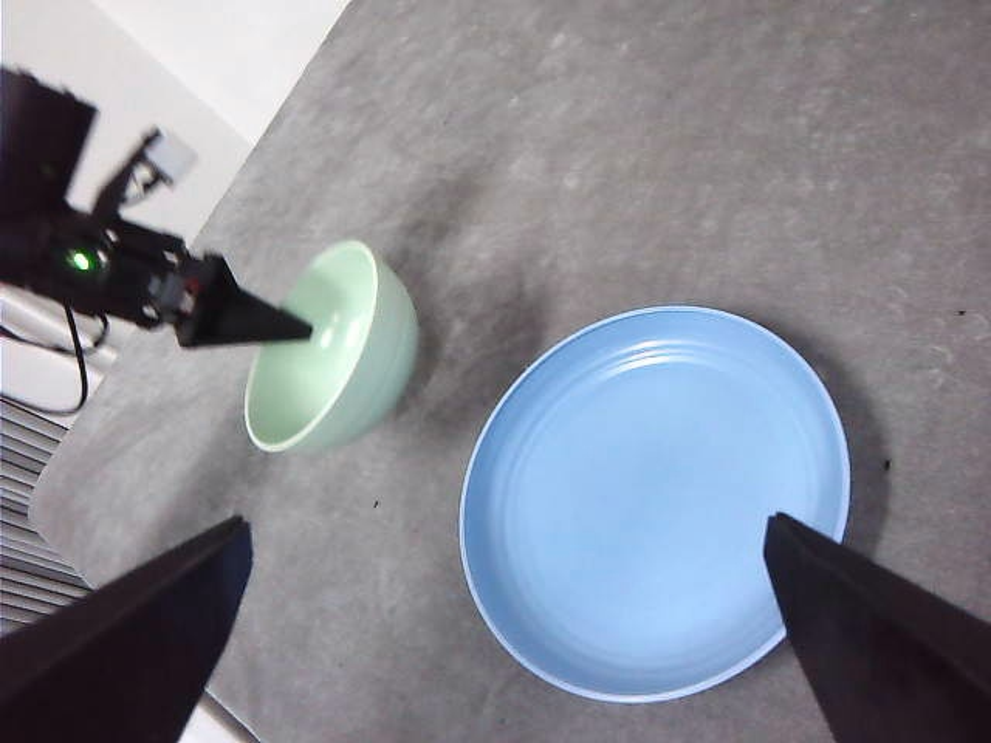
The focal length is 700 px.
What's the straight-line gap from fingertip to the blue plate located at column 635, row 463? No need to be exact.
25 cm
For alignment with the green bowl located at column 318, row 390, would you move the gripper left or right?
left
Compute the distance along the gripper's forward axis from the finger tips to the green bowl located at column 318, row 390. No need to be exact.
34 cm
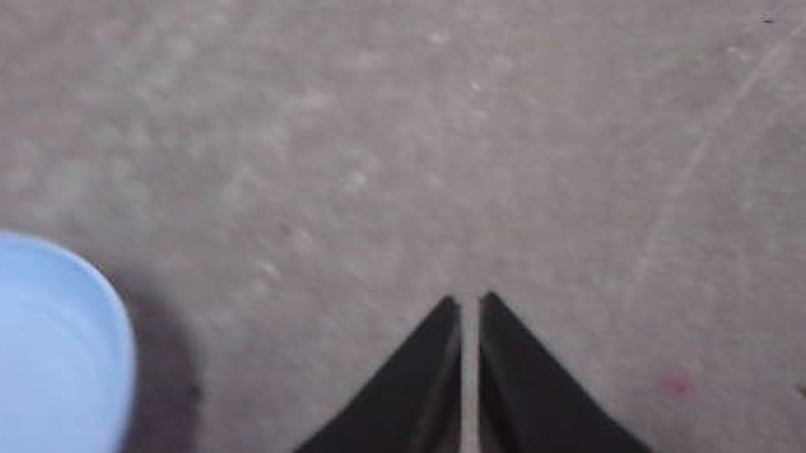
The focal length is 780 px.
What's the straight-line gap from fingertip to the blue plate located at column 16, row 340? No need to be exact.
23 cm
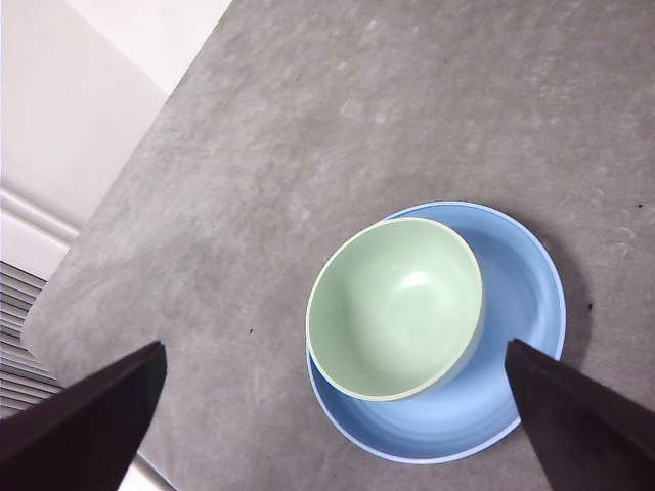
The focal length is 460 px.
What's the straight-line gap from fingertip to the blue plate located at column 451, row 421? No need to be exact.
23 cm
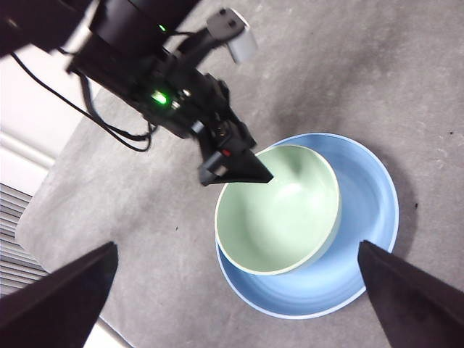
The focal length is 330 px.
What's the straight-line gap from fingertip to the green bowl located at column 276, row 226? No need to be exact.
25 cm
